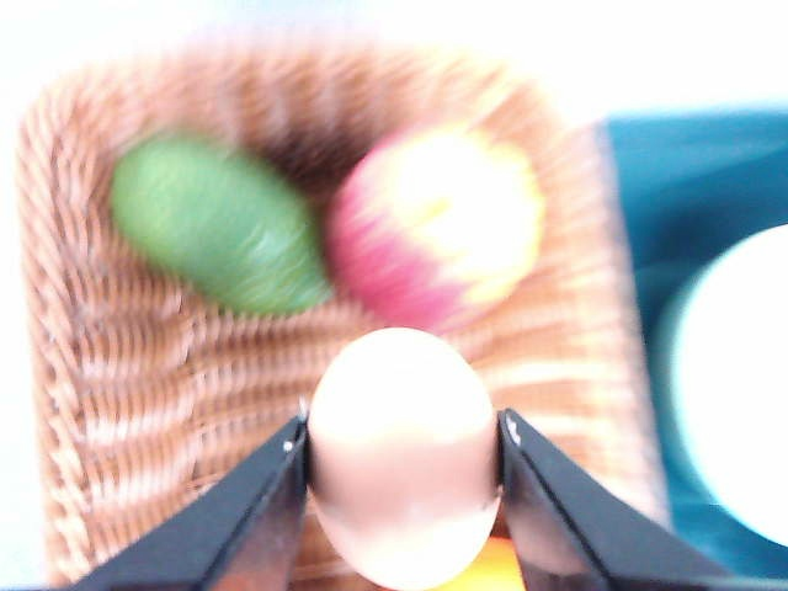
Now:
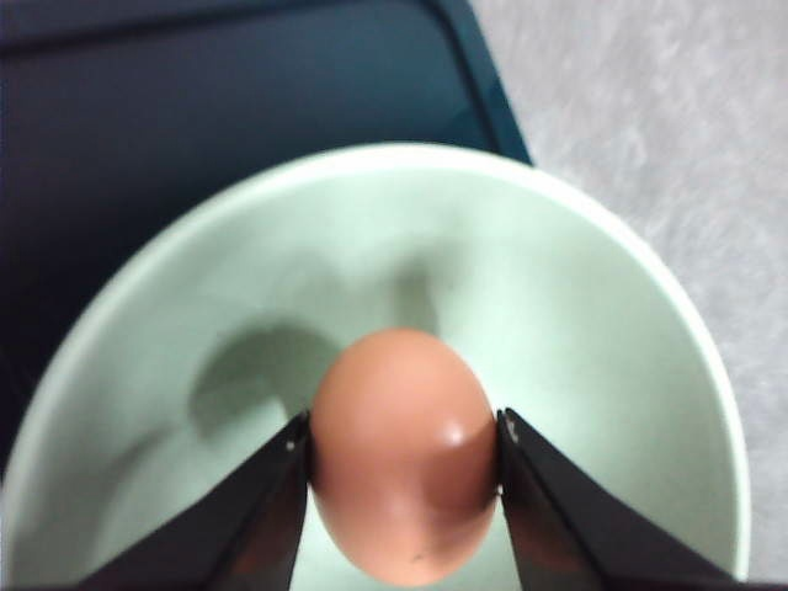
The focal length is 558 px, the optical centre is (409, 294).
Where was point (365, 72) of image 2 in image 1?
[748, 181]
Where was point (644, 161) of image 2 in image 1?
out of view
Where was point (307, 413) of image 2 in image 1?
on the gripper
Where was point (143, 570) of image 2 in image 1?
on the gripper
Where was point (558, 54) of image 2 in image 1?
out of view
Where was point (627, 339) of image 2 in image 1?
out of view
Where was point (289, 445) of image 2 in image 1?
on the gripper
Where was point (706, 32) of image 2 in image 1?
out of view
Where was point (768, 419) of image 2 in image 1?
out of view
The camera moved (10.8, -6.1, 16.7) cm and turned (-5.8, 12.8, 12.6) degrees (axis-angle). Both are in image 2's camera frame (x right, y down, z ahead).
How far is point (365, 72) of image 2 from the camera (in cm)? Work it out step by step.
Same point in image 1: (748, 181)
Lens distortion: small
With the camera's turn undone = (748, 181) rotated by (5.8, -12.8, -12.6) degrees = (568, 81)
Shift in x = 568 − 365 = 203 px
Pixels from centre = 568 − 409 = 159 px
Depth = (focal length × move right − pixels from centre × move ahead) / shift = (558 × 10.8 − 159 × 16.7) / 203 = (6026.4 − 2655.3) / 203 = 3371.1 / 203 = 16.6 cm
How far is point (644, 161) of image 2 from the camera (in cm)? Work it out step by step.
Same point in image 1: out of view, so can't triangulate
Depth ≈ 21.0 cm
